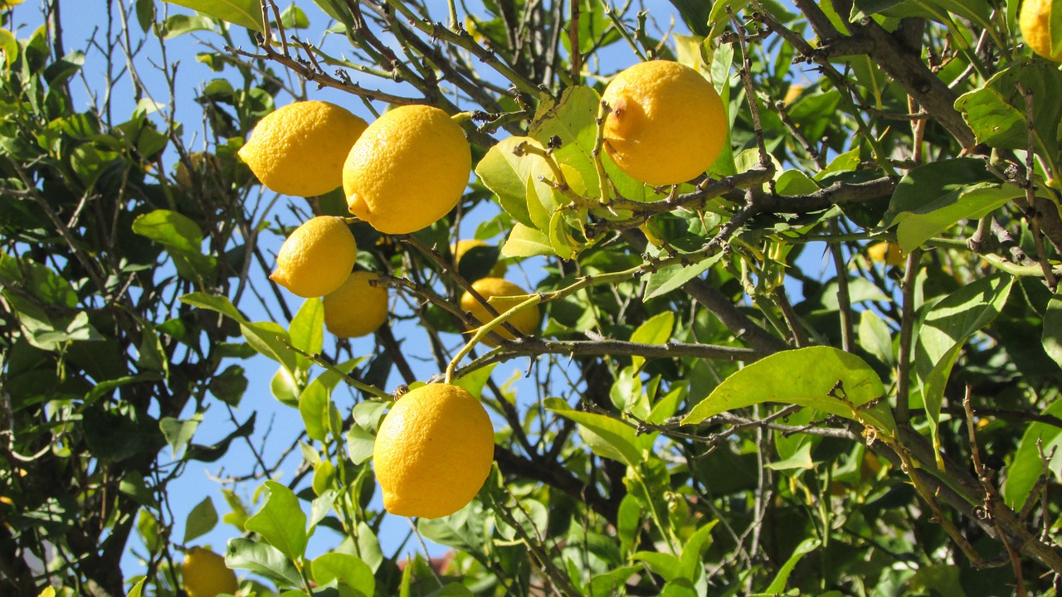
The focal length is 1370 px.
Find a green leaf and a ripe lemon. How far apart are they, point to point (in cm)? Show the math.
Green leaf: pixel (804, 386), depth ~ 73.0 cm
Ripe lemon: pixel (433, 452), depth ~ 72.9 cm
Offset across the image ~ 20.0 cm
Depth offset = 73.0 - 72.9 = 0.1 cm
Straight-line distance = sqrt(offset across the image**2 + depth offset**2) = sqrt(20.0**2 + 0.1**2) = 20.0 cm
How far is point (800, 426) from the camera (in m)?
0.944
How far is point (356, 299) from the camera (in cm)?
109.3
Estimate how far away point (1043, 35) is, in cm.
75.4
